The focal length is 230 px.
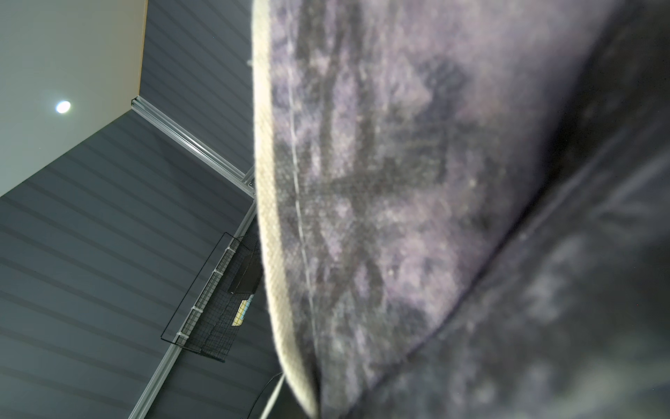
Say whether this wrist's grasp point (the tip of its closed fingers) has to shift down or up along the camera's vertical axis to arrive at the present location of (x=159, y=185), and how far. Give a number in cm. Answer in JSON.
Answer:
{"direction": "up", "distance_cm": 11.7}

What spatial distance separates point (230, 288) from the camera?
0.84 meters

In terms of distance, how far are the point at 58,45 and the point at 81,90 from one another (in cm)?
14.8

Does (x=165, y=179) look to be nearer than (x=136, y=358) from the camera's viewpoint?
No

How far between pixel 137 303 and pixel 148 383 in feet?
0.67

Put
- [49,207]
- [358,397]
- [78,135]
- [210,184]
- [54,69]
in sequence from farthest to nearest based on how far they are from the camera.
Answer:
[210,184] > [78,135] > [49,207] > [54,69] > [358,397]

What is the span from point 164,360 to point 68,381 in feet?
0.62

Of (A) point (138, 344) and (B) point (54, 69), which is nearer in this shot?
(B) point (54, 69)

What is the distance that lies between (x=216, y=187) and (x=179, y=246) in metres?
0.27

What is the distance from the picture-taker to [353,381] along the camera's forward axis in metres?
0.06

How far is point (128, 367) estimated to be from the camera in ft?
2.07

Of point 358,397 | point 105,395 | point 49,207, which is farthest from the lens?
point 49,207

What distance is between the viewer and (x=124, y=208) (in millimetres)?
751

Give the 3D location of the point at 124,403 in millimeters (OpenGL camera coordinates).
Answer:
(-515, -476, -603)

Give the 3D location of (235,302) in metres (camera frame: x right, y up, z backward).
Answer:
(-0.315, -0.318, -0.825)

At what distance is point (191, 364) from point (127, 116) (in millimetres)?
827

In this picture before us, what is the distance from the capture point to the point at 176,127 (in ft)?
3.04

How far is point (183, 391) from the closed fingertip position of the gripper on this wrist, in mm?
846

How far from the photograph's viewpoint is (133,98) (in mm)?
844

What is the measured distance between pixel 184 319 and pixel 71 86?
0.67 meters

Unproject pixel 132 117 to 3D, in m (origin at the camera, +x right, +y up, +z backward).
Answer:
(-0.713, 0.304, -0.866)

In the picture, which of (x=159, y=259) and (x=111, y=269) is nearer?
(x=111, y=269)

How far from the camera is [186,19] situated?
0.63 meters

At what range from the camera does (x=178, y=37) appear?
0.68m

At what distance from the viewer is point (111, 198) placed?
0.74 metres

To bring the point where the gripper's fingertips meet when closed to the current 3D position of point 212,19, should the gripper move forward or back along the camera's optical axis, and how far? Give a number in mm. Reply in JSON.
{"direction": "forward", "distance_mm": 520}

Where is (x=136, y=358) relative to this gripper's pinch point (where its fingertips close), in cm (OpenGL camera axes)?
(-52.1, -34.4, -55.2)
